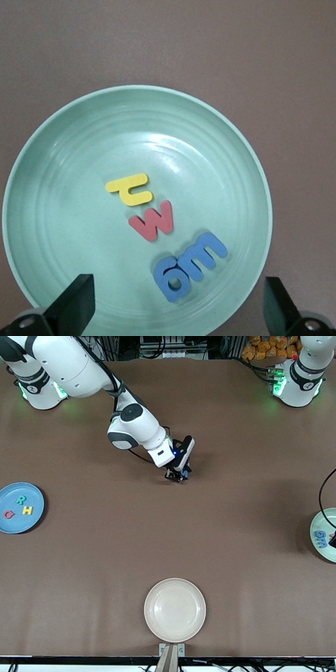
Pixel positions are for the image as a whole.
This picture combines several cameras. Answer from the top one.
**what is distance of the green plate near (69, 186) to the camera
Reply in plain English.**
About 0.231 m from the camera.

**The green plate near (69, 186) sits on which side of the fingers, left or right? Reply in plain English.**
Left!

**Which way, up or down in its own camera frame, should the end effector shift to point directly at the green plate near (69, 186)? Reply in plain English.**
That's a move up.

